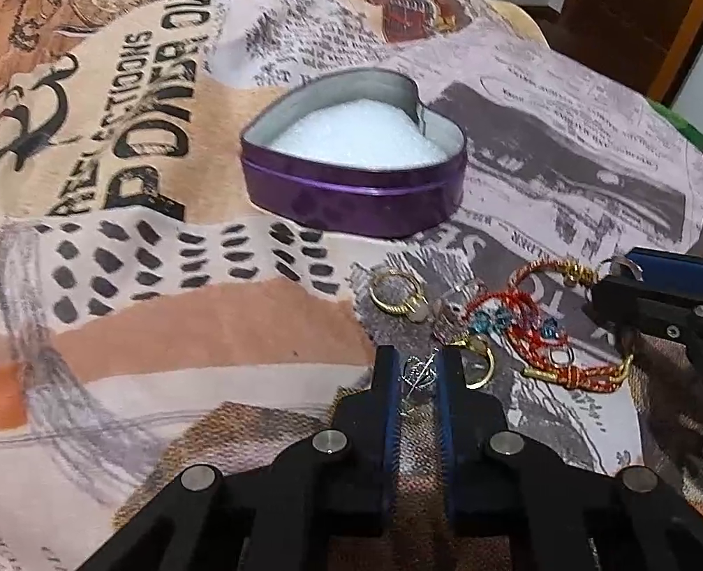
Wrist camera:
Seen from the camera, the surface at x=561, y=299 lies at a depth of 16.2cm.
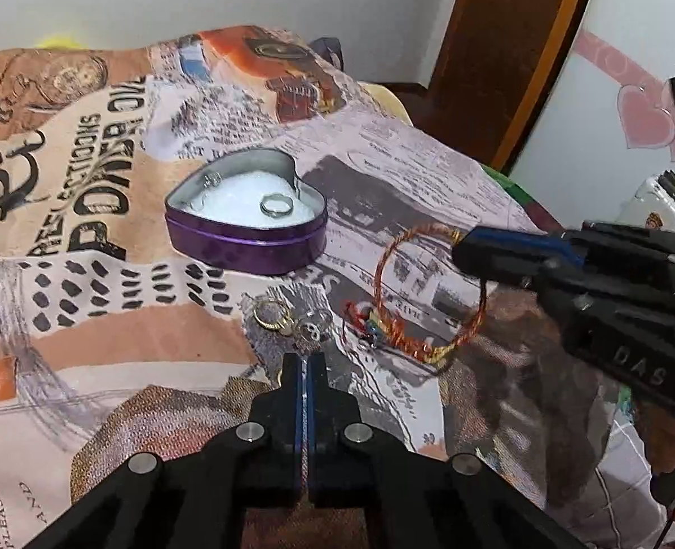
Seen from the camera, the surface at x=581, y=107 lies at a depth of 83.0cm.
